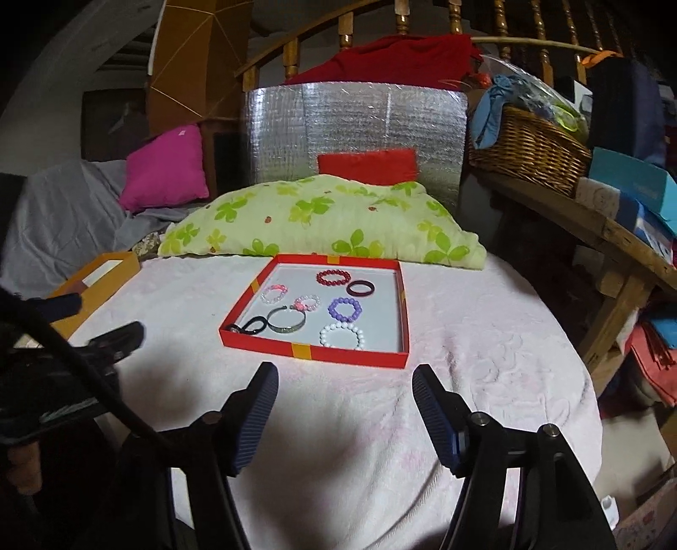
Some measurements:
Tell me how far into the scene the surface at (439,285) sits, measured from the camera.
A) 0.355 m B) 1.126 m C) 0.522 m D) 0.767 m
C)

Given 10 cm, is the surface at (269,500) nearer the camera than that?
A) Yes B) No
B)

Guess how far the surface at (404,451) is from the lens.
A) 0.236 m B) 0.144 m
A)

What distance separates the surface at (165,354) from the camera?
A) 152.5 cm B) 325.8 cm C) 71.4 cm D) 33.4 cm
D)

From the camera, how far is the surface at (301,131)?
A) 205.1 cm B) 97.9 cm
B)

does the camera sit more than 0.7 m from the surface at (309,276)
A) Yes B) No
B)

